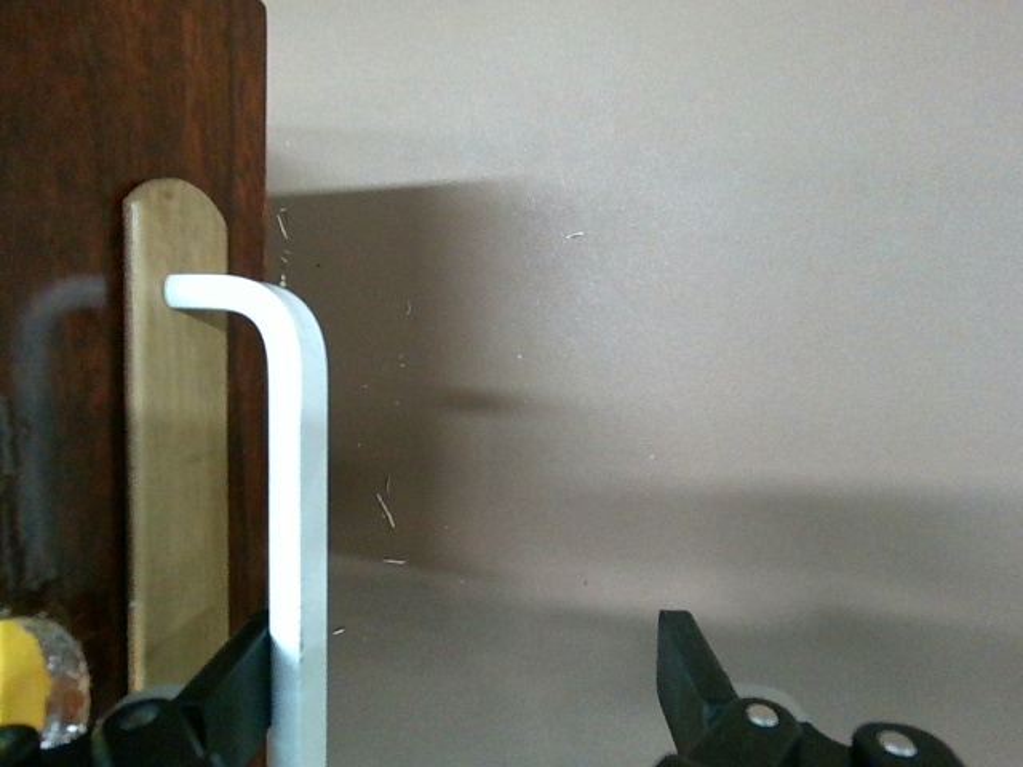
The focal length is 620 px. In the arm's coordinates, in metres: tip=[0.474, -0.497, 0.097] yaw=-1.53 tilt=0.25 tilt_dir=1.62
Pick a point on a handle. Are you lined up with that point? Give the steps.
Handle: pixel (298, 480)
Spot straight below the gripper: (554, 512)
Gap right in the picture ≈ -0.025 m
Gap up in the picture ≈ 0.048 m
Picture right, in the arm's axes = (cos(yaw), sin(yaw)) = (cos(-1.53), sin(-1.53)) = (0.041, -0.999)
Picture up, in the arm's axes = (-sin(yaw), cos(yaw)) = (0.999, 0.041)
Move = gap right × picture right + gap up × picture up = -0.025 × (0.041, -0.999) + 0.048 × (0.999, 0.041) = (0.047, 0.027) m
Goal = tip + move = (0.474, -0.497) + (0.047, 0.027) = (0.521, -0.470) m
Distance to move = √(0.047² + 0.027²) = 0.054 m
Lined up (within 0.02 m)? 0.054 ≥ 0.02, so no
